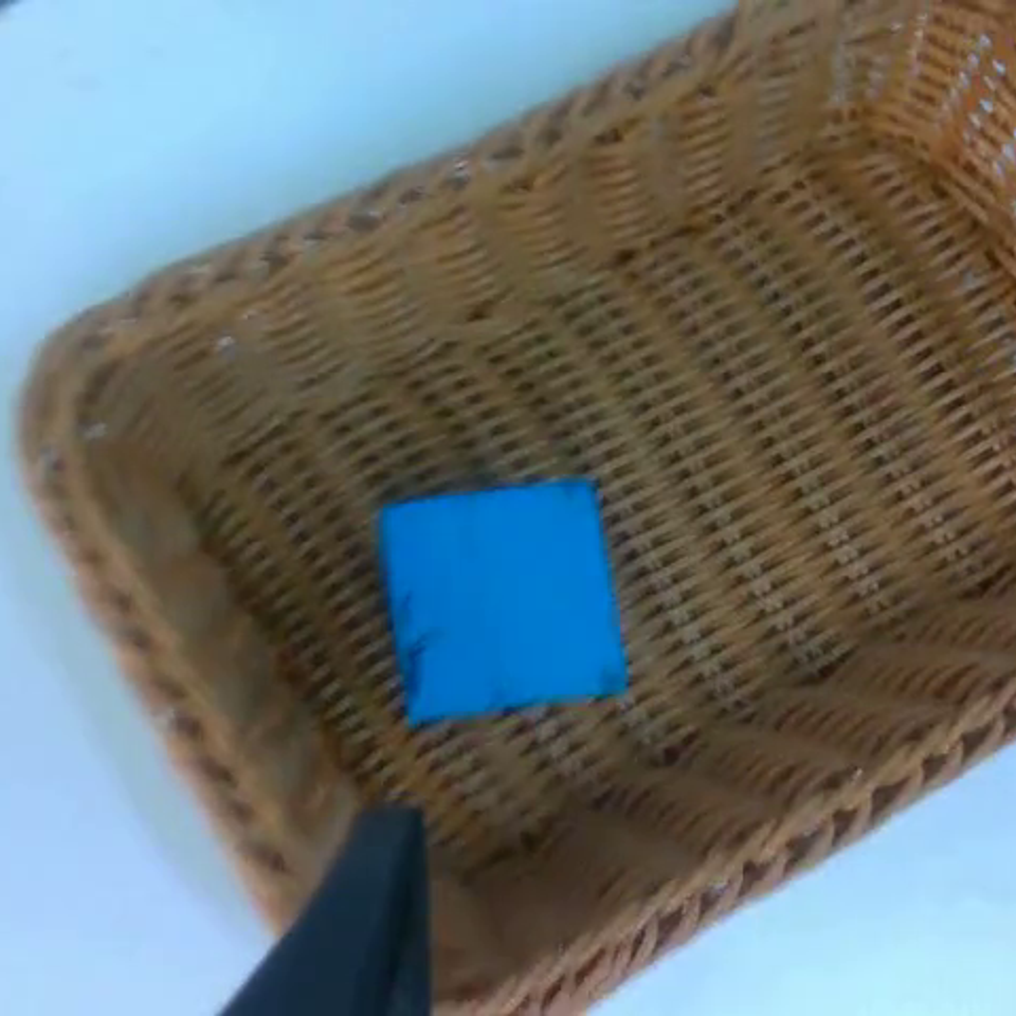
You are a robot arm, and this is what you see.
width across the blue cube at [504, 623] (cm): 4.9
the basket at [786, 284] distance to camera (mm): 366
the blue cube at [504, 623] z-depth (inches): 11.3
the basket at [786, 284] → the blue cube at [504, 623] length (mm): 144
